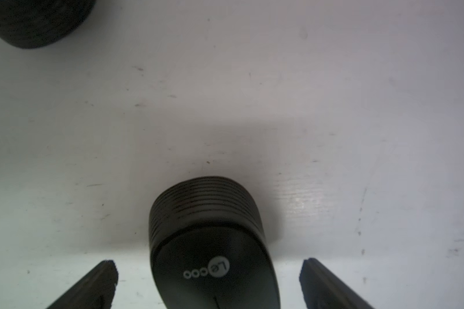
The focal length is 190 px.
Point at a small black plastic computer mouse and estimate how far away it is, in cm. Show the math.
Location: (212, 266)
Opposite edges: (153, 276), (265, 246)
Size in the image = √((265 − 153)² + (276 − 246)²) = 116 px
Real size ≈ 5.3 cm
Distance from the camera = focal length × real size / size in the image = 190 × 5.3 / 116 = 8.7 cm
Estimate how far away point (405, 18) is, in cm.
8.6
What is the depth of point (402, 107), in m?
0.093
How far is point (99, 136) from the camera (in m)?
0.102
